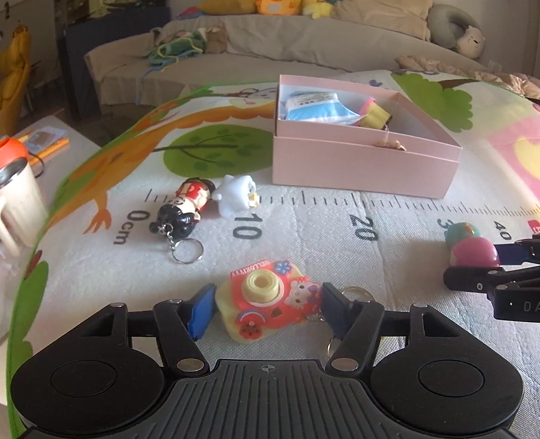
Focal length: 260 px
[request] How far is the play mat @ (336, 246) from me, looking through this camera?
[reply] 20.4 centimeters.
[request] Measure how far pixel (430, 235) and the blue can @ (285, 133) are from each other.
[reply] Not in frame.
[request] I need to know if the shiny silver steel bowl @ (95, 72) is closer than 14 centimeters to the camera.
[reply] Not found.
